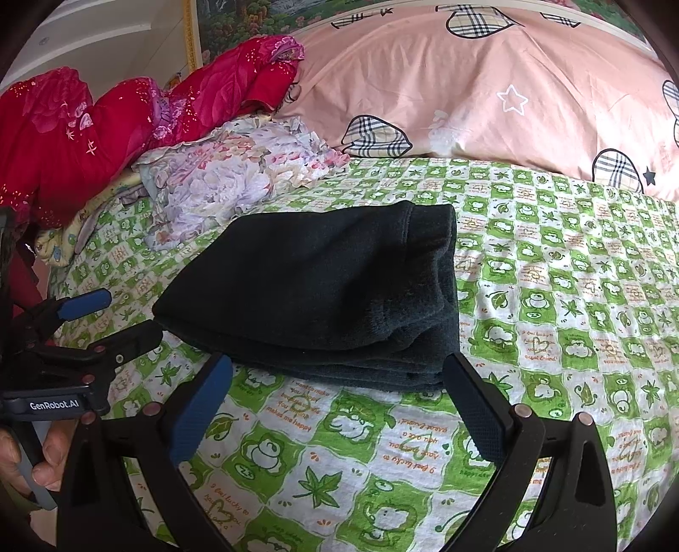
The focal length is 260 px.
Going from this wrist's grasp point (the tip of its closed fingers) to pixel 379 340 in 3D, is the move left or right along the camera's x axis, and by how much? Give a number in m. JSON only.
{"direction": "right", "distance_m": 0.021}

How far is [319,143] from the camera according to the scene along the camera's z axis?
581 millimetres

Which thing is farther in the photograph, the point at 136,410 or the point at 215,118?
the point at 215,118

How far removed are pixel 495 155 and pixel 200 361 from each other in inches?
21.27

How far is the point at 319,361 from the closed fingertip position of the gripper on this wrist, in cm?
2.4

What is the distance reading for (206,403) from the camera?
0.258ft

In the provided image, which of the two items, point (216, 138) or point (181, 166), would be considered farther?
point (216, 138)

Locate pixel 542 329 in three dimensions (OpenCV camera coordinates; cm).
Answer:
(17.0, 4.1, 16.4)

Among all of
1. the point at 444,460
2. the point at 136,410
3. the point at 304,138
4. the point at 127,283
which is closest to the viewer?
the point at 444,460

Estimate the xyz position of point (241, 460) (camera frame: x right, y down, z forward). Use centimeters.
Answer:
(-5.8, 11.1, 12.4)

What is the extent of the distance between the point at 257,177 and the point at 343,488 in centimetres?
52.3

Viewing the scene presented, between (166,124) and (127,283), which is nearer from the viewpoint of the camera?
(127,283)

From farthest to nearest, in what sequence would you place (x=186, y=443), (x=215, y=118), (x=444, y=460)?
(x=215, y=118)
(x=444, y=460)
(x=186, y=443)

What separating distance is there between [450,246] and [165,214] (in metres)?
0.52

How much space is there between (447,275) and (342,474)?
0.13m

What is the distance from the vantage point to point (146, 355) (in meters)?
0.20

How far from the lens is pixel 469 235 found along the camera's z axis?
11.37 inches

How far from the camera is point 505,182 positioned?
13.50 inches

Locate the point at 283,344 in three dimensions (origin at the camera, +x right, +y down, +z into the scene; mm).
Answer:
(-32, 39, 152)

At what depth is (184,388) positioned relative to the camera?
7.4 cm

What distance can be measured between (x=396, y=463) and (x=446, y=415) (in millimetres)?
42

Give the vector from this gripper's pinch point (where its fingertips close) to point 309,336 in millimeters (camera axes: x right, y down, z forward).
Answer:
(-17, -4, 19)

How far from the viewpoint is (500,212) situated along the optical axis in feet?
1.02

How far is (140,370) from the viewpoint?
0.610ft

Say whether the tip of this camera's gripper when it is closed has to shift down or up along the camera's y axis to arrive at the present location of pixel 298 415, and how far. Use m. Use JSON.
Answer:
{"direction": "down", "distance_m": 0.050}

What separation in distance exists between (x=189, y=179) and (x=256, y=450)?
1.584 feet

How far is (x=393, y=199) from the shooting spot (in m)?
0.38
